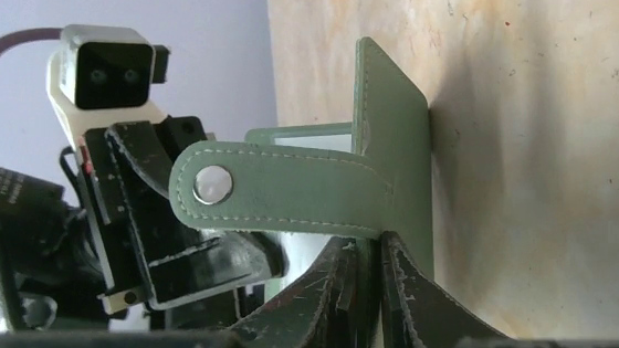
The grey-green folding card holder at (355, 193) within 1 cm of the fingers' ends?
no
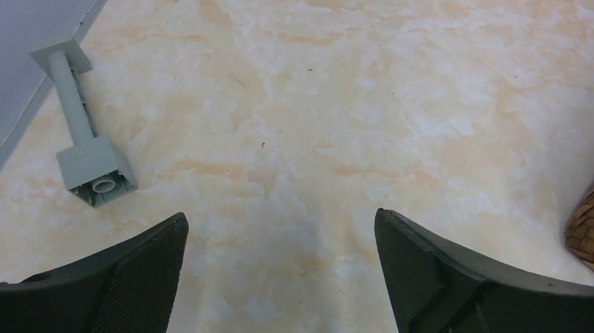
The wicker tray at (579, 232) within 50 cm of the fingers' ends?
yes
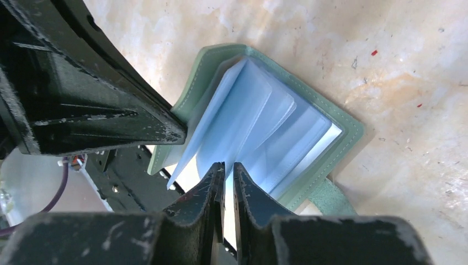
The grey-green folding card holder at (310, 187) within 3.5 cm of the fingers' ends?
no
